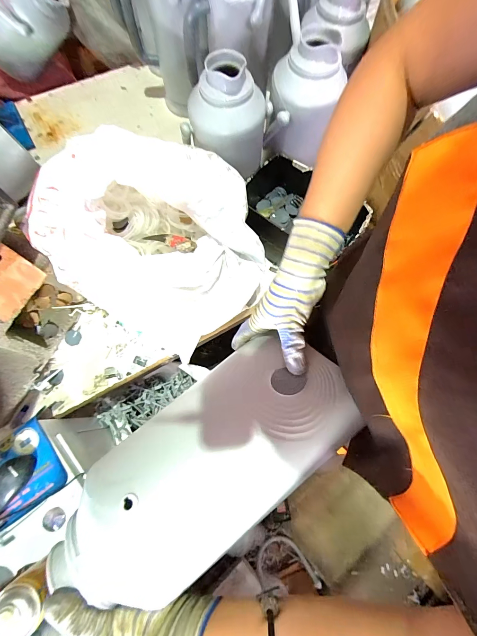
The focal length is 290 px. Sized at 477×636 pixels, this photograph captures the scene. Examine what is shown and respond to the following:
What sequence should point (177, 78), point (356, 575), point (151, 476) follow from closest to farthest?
point (151, 476)
point (177, 78)
point (356, 575)

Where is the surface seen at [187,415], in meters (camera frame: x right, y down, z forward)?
(-0.056, 0.107, 0.314)

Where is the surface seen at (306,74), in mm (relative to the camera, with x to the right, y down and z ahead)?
(139, -498, 589)

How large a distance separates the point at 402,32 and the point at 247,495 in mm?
450

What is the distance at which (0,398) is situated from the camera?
2.158ft

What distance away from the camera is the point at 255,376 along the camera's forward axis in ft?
1.090

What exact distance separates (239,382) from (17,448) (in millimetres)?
539

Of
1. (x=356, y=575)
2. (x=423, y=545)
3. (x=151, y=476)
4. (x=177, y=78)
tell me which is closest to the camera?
(x=423, y=545)

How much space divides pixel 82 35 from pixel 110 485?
1.586 m

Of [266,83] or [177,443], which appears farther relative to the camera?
[266,83]

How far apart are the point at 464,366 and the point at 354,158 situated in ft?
0.767

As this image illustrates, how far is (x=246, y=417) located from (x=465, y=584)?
0.183 m

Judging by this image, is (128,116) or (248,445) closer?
(248,445)

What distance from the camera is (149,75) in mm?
1003

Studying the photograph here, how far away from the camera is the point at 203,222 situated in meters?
0.601

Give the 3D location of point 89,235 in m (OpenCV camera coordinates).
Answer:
(-0.267, -0.147, 0.517)

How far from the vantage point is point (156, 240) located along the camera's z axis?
2.214 feet

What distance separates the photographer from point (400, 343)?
0.553 ft

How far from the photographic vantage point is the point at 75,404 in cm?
67.5

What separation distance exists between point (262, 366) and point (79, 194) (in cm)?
47.3

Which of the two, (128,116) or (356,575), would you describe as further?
(356,575)

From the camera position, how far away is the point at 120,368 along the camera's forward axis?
2.309 feet

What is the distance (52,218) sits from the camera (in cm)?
54.3
